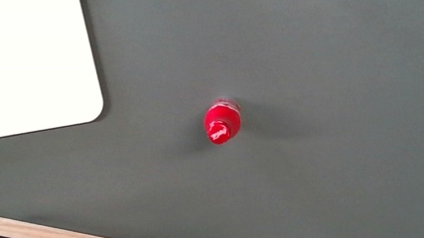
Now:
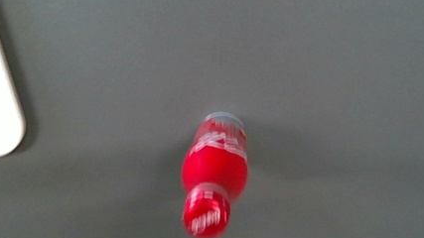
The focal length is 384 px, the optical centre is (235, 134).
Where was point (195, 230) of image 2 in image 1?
[213, 137]
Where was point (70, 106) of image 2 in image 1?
[132, 91]
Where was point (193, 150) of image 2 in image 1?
[210, 108]
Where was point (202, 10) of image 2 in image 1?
[214, 33]
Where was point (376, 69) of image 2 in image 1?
[320, 69]
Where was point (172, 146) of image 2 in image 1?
[194, 116]
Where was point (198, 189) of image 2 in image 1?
[214, 121]
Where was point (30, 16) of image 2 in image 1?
[111, 36]
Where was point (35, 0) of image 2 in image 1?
[114, 27]
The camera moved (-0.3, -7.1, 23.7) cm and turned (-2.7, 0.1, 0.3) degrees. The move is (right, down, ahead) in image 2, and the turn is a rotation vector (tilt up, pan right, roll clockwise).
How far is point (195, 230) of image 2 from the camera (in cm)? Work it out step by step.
In image 1: (213, 137)
Lens distortion: small
With the camera's turn undone = (213, 137) rotated by (2.7, -0.1, -0.3) degrees = (212, 119)
Disparity in y = 119 - 230 = -111 px
Pixels from centre = 119 - 134 = -15 px
Depth = (focal length * move down - pixels from centre * move ahead) / disparity = (384 * (-7.1) - (-15) * 23.7) / (-111) = (-2726.4 - (-355.5)) / (-111) = -2370.9 / (-111) = 21.4 cm
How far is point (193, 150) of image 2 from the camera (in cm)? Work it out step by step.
In image 1: (210, 108)
Lens distortion: small
With the camera's turn undone = (210, 108) rotated by (2.7, -0.1, -0.3) degrees = (209, 90)
Disparity in y = 90 - 150 = -60 px
Pixels from centre = 90 - 134 = -44 px
Depth = (focal length * move down - pixels from centre * move ahead) / disparity = (384 * (-7.1) - (-44) * 23.7) / (-60) = (-2726.4 - (-1042.8)) / (-60) = -1683.6 / (-60) = 28.1 cm
